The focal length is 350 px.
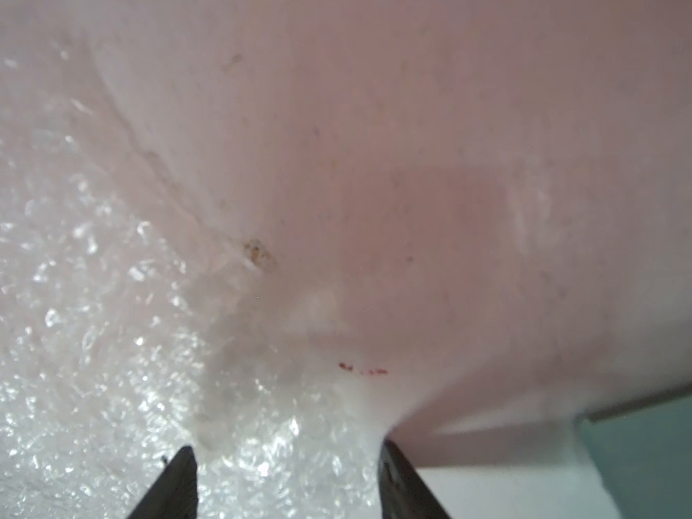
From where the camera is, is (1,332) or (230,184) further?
(1,332)

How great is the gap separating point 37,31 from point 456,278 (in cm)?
8.9

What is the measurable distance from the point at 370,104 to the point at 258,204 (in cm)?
2.7

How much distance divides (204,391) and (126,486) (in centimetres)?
6.8

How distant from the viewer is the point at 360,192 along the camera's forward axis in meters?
0.066

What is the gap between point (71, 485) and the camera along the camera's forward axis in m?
0.127

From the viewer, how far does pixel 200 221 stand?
0.070m

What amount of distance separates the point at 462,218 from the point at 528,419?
50mm

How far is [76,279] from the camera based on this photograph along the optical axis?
0.080 meters

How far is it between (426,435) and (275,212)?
0.216ft

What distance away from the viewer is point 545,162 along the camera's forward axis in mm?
61

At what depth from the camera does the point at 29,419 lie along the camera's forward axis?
111mm

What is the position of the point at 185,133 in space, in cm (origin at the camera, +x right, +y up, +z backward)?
(-3.1, 2.2, -6.2)

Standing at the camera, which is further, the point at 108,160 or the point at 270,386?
the point at 270,386

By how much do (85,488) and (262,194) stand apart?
14.6 cm

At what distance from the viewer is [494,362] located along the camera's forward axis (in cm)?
8.0

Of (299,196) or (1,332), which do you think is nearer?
(299,196)

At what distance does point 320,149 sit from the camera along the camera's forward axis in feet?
0.205

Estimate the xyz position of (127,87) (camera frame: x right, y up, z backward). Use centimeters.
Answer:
(-4.0, 3.0, -5.9)

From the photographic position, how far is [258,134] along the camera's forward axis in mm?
62

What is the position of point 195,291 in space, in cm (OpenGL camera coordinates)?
(-3.6, -0.7, -7.9)
